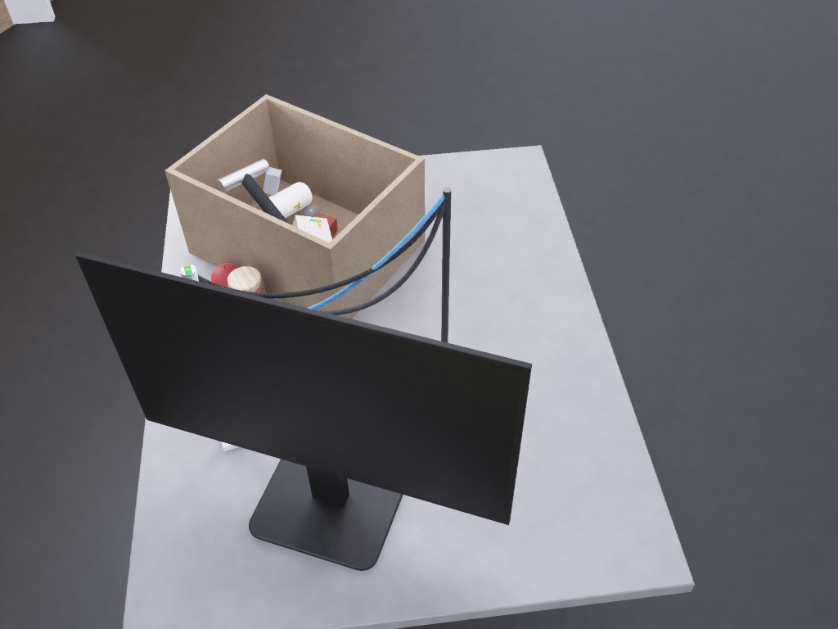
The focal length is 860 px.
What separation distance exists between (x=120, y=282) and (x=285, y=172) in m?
0.88

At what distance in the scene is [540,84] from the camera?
3.61 m

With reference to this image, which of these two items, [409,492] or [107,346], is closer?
[409,492]

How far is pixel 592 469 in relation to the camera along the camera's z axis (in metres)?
1.46

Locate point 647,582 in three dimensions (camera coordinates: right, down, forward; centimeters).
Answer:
(35.2, 41.2, 132.2)

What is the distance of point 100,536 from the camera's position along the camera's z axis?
225.7 cm

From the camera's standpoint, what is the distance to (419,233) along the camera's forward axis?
4.258ft

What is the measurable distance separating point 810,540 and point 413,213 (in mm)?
1386

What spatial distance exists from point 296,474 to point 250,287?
37.8 centimetres

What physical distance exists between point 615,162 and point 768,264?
27.46 inches

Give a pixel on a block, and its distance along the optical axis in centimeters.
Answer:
[272,181], 175.2 centimeters

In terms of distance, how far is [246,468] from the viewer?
4.808 feet

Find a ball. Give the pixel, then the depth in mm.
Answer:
(310, 210), 1841 mm

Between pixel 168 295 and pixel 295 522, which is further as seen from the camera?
pixel 295 522

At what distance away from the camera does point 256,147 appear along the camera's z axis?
1844 millimetres

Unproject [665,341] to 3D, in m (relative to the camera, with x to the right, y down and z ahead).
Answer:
(0.768, 0.083, 2.675)

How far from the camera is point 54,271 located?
2.91 meters

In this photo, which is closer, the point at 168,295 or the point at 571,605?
the point at 168,295

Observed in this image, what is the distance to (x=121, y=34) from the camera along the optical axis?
3.91m
